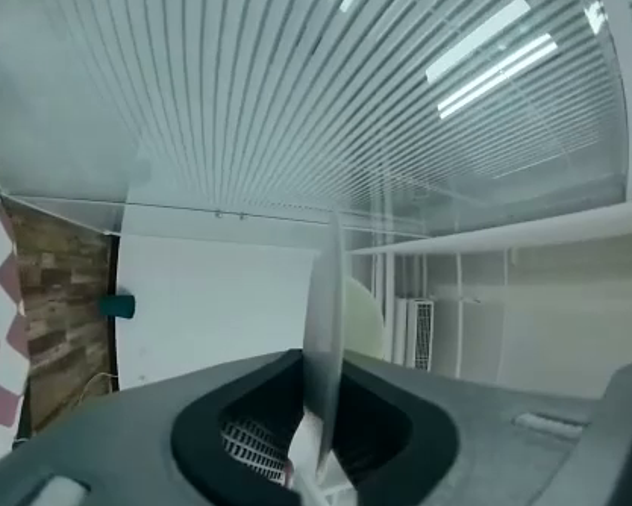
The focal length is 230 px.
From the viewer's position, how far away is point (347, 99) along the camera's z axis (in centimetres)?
31.4

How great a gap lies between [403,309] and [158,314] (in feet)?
7.99

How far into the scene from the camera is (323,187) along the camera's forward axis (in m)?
0.69

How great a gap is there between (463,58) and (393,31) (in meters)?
0.10

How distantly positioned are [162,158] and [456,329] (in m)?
2.81

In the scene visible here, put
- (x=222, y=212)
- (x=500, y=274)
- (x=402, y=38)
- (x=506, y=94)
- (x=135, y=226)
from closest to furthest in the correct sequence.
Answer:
(x=402, y=38)
(x=506, y=94)
(x=222, y=212)
(x=135, y=226)
(x=500, y=274)

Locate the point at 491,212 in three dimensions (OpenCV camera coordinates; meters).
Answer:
(0.814, -0.176, 0.904)

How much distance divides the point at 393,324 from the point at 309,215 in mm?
1836

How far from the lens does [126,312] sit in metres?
1.68

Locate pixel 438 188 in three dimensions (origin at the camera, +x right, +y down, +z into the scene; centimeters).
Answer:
(39.5, -20.4, 67.0)

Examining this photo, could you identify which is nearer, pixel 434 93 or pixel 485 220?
pixel 434 93

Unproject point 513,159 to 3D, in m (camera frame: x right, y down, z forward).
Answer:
(0.482, -0.220, 0.433)

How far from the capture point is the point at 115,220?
3.647 ft

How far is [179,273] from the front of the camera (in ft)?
6.45

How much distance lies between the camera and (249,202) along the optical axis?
83.5 centimetres

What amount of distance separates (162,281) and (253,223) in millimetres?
1371

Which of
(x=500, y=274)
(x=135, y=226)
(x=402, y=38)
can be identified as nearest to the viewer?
(x=402, y=38)

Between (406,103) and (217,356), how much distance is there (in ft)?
8.07

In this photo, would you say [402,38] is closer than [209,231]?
Yes

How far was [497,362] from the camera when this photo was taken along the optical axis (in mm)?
1777

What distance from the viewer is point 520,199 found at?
27.23 inches

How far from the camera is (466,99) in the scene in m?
0.28

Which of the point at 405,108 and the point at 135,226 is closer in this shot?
the point at 405,108
